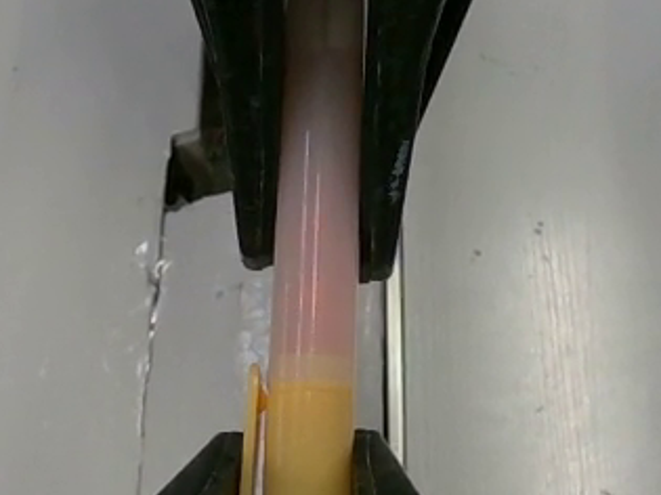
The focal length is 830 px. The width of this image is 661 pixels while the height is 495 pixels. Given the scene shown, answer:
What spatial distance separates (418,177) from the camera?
0.540 meters

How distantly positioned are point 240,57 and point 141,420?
40.1 cm

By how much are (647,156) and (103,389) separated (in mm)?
369

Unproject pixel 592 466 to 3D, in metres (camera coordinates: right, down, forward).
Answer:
(0.143, 0.120, 0.439)

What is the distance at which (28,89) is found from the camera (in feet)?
2.083

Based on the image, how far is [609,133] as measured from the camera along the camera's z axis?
52.8 cm

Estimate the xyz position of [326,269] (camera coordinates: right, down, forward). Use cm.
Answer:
(-0.1, 0.4, 13.6)

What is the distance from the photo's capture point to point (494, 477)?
0.446 meters

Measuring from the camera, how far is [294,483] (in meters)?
0.124

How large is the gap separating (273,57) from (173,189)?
0.443 m

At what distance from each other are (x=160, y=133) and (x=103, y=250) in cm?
9.5

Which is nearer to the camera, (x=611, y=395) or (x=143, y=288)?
(x=611, y=395)

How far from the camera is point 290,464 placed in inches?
4.94

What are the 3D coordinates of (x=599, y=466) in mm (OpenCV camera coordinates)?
(147, 120, 439)

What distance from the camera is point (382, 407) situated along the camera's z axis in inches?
18.64

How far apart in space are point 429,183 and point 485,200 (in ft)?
0.125

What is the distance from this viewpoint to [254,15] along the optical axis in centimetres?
13.5

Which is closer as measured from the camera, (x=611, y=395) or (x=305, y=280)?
(x=305, y=280)

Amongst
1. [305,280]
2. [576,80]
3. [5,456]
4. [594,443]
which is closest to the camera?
[305,280]

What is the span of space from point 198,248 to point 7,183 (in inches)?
6.47

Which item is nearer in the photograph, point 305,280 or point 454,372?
point 305,280

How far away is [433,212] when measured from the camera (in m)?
0.526

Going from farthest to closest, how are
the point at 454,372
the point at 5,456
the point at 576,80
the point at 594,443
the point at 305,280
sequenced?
the point at 576,80
the point at 5,456
the point at 454,372
the point at 594,443
the point at 305,280
